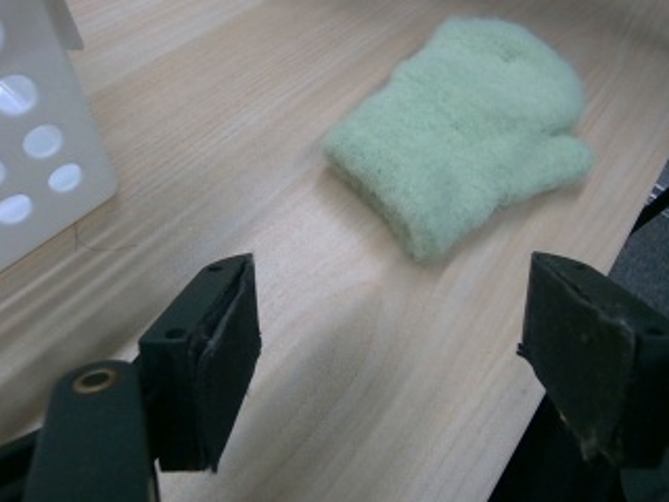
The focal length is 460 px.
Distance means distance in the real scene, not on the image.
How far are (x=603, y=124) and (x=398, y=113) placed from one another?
11.1cm

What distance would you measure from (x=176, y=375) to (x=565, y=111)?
17.6 cm

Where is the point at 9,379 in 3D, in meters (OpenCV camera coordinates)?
(-0.086, 0.034, 0.124)

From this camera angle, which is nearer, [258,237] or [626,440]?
[626,440]

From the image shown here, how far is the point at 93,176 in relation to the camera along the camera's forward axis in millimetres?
137

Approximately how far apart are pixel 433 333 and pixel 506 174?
65mm

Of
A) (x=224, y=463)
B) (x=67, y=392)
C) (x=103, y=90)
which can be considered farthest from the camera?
(x=103, y=90)

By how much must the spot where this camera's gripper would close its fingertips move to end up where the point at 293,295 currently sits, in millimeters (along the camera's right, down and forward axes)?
(-28, 7, 32)

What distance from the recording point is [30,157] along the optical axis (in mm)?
116

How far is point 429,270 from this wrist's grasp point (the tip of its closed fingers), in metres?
0.045

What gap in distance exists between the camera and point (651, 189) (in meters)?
0.188

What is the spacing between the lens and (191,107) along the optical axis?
17.7 centimetres

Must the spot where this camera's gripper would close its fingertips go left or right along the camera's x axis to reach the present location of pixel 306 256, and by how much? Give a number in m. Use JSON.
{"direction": "left", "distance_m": 0.025}

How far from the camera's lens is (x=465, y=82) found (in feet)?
0.554

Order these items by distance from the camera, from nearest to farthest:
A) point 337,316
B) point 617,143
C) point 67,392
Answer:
point 67,392
point 337,316
point 617,143

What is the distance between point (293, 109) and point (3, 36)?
0.105m

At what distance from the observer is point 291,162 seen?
171mm

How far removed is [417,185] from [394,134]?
0.022 m

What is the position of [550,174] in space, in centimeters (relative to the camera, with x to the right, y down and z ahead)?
(8.3, -2.9, 17.0)

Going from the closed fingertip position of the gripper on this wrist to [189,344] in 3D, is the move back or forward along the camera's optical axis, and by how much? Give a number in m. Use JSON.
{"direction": "back", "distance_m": 0.046}

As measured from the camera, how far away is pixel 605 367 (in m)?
0.069

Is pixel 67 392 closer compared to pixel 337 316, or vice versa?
pixel 67 392

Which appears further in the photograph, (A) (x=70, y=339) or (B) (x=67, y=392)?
(A) (x=70, y=339)

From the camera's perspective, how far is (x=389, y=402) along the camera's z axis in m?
0.132

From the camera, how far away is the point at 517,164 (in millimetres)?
165

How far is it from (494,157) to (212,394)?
131 mm

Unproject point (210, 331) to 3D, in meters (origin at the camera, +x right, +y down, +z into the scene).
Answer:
(-0.020, 0.013, 0.074)
